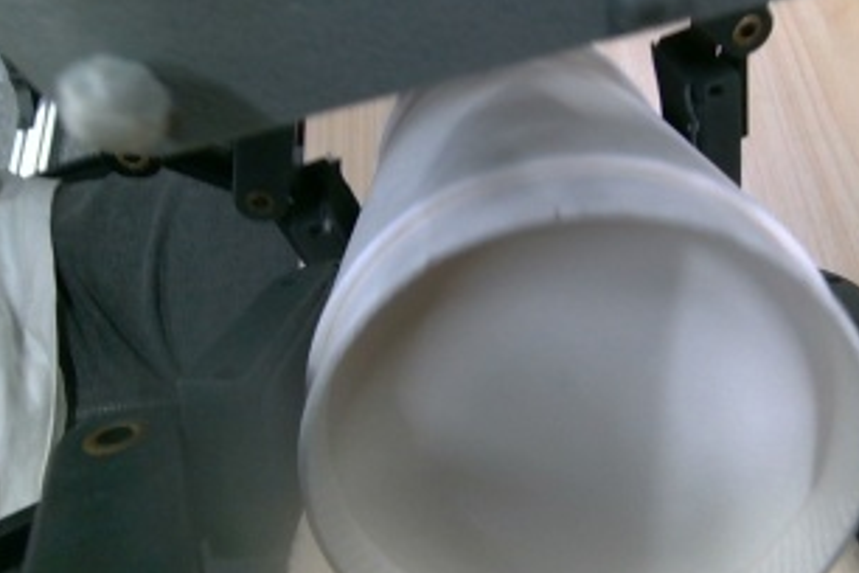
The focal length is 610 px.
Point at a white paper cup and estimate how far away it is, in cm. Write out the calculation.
Location: (593, 419)
Edges: (321, 327), (851, 327)
Apparent size = 851 - 321 = 530 px
Actual size: about 5.6 cm
Distance from the camera = focal length * actual size / apparent size = 610 * 5.6 / 530 = 6.4 cm
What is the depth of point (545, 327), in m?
0.066
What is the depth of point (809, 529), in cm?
7.4
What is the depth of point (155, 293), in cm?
34.3
